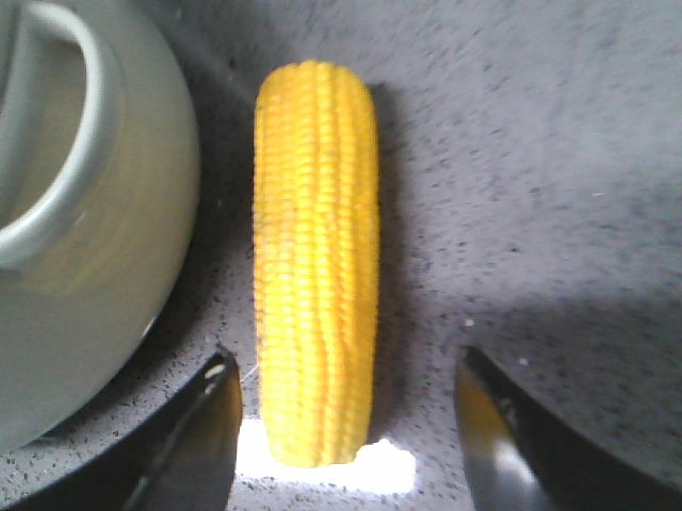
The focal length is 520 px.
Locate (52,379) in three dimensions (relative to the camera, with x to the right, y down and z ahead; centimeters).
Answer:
(-10.4, 4.8, 18.7)

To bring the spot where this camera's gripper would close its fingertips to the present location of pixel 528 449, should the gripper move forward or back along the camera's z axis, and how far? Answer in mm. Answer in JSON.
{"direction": "back", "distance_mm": 43}

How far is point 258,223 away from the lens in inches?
7.72

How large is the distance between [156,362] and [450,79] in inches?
7.40

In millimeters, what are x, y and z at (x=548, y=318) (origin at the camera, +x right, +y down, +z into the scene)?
(79, 29, 205)

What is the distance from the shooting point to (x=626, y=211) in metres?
0.21

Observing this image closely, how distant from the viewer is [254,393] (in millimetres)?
229

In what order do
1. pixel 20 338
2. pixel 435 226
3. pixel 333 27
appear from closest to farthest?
pixel 20 338
pixel 435 226
pixel 333 27

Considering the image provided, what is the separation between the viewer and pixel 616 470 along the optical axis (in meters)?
0.07

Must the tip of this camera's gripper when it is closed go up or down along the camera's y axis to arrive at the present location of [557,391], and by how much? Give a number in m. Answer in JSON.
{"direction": "down", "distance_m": 0.024}

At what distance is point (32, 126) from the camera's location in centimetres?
14.2

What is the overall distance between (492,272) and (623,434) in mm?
74

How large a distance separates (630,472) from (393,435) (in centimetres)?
15.2

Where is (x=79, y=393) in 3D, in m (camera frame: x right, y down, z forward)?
(-0.104, 0.058, 0.205)

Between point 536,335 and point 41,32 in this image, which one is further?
point 536,335

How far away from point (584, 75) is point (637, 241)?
74 mm

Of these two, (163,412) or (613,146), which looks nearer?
(163,412)

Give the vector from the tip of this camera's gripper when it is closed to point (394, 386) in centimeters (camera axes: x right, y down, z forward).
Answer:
(2.0, 2.7, 9.7)

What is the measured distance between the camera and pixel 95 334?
0.628 ft

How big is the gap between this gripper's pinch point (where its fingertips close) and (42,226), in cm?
8.1

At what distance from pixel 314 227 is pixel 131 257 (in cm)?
6.8

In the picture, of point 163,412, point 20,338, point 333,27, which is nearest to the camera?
point 163,412

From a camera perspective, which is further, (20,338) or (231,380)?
(20,338)

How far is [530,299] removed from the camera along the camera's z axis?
208 mm

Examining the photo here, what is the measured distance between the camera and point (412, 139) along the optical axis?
0.771 ft

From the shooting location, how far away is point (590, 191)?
0.21m

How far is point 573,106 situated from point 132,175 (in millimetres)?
177
